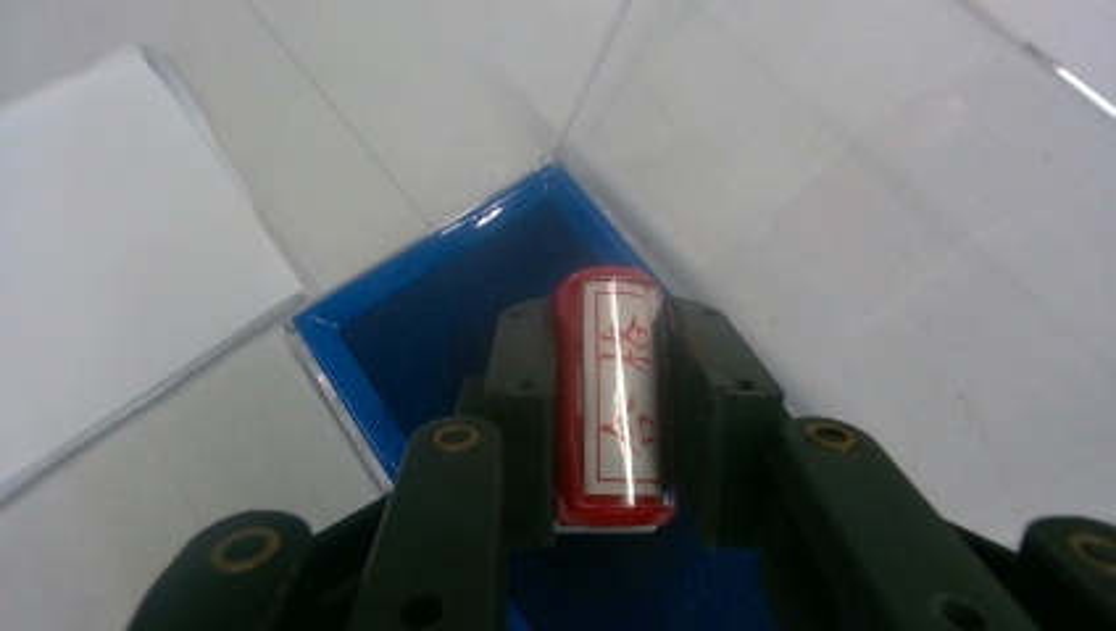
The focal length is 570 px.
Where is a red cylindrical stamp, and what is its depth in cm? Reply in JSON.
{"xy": [609, 348], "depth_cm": 9.5}
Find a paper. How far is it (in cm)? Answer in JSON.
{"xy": [146, 272], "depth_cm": 15.8}
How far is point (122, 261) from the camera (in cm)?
15.9
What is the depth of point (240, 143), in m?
0.179
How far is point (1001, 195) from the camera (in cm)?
18.7
